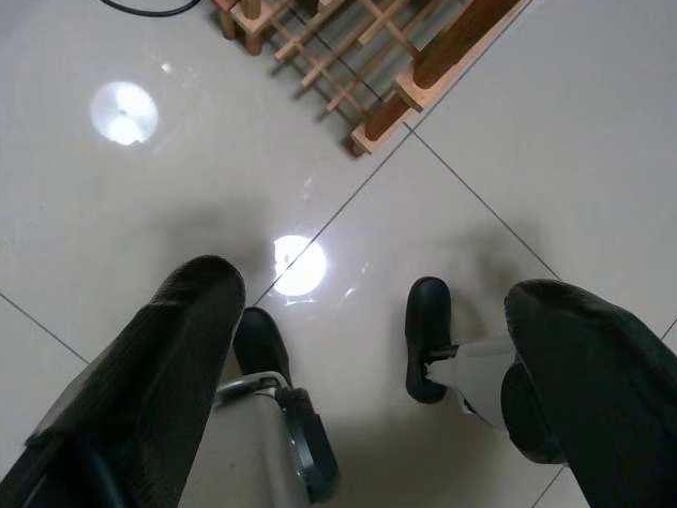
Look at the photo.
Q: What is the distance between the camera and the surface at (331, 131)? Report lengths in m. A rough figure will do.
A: About 0.65m.
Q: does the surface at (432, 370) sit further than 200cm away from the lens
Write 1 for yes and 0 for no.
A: 0
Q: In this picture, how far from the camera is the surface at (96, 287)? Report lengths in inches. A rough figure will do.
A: About 24in.
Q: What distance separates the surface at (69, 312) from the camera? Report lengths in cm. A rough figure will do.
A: About 61cm.
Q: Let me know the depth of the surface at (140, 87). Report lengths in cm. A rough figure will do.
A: About 61cm.
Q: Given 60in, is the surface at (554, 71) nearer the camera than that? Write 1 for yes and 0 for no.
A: 1
